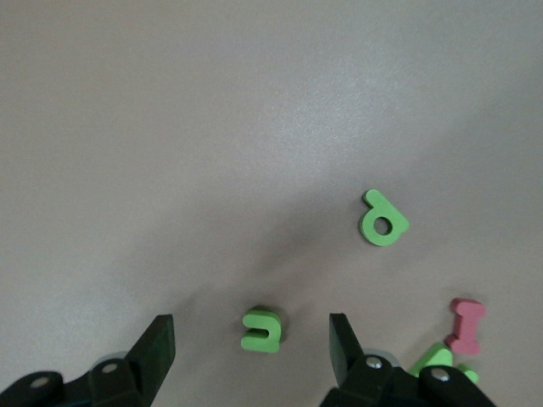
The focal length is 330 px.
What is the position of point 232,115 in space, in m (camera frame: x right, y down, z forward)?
(-0.025, -0.055, 0.202)

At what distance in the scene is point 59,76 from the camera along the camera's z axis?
206 millimetres

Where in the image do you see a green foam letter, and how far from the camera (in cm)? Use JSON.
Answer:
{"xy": [260, 330], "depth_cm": 21.1}

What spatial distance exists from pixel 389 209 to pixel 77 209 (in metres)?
0.20

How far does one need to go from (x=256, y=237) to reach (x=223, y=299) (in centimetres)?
4.5

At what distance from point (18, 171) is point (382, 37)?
244 mm

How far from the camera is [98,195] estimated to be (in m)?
0.21

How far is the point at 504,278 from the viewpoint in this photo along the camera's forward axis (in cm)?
19.9

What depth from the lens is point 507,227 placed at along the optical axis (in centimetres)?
19.7

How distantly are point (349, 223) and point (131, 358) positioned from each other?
0.449ft

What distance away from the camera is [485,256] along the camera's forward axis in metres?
0.20

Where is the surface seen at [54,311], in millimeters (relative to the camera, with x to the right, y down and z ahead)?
(-145, 71, 215)

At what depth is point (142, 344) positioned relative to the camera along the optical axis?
12.4 cm

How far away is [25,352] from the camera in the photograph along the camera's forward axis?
0.716ft

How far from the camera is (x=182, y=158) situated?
20.5 centimetres
